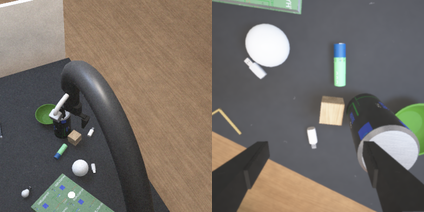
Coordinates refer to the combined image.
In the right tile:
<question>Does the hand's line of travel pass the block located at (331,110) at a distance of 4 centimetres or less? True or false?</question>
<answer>true</answer>
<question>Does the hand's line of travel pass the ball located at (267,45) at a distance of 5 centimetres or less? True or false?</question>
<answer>false</answer>
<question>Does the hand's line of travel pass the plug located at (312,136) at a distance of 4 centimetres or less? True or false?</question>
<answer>false</answer>
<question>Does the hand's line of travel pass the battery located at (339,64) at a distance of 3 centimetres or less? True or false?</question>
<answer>false</answer>
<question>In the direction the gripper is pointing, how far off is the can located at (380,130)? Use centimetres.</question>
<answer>roughly 3.1 centimetres</answer>
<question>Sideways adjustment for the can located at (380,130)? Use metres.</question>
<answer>right 0.061 metres</answer>
